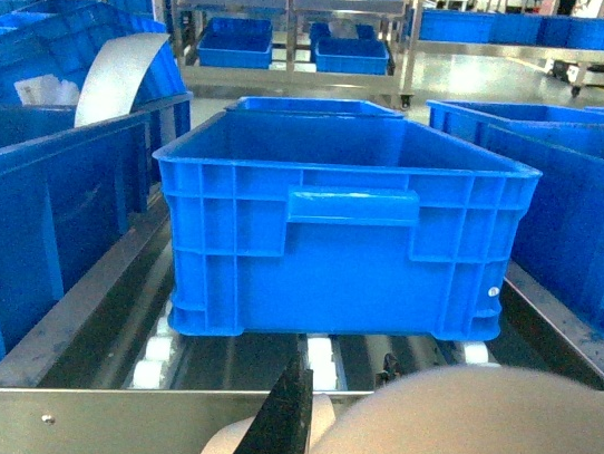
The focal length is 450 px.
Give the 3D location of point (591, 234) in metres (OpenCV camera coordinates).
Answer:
(0.295, 0.008, 0.452)

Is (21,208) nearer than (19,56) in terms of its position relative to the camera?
Yes

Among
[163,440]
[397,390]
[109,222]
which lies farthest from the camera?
[109,222]

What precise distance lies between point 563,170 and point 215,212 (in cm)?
38.9

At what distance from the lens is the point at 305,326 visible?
1.370 ft

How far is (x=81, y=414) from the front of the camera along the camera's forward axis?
33.7 cm

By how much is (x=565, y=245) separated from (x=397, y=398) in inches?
19.98

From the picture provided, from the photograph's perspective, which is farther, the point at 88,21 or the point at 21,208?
the point at 88,21

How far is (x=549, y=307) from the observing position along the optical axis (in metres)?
0.459

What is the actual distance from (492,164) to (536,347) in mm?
192

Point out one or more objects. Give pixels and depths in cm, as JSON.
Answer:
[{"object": "blurred beige mass", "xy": [476, 444], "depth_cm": 5.8}]

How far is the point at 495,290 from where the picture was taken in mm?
405

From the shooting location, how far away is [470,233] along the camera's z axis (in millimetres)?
380

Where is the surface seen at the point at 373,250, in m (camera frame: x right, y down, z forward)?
(0.062, 0.021, 0.386)

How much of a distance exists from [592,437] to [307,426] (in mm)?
50

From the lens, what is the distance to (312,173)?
1.143 ft

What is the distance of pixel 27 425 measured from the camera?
334mm

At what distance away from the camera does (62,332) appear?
1.261 feet
